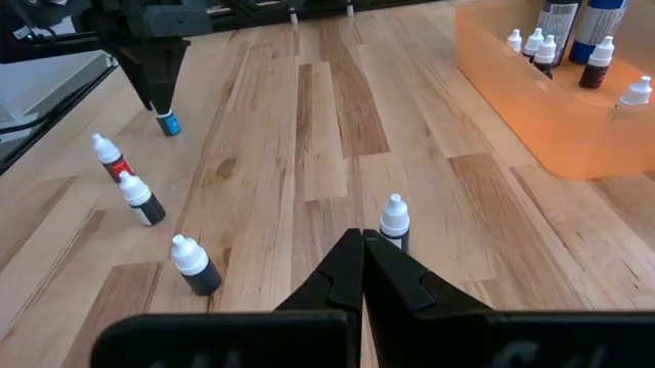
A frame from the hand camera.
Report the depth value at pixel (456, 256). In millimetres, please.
214
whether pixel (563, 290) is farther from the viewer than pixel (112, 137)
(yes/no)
No.
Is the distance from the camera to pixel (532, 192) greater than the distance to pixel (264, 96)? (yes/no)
No.
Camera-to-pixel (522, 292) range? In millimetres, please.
191
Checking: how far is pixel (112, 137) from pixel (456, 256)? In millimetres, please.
387
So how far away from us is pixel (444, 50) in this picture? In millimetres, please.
455
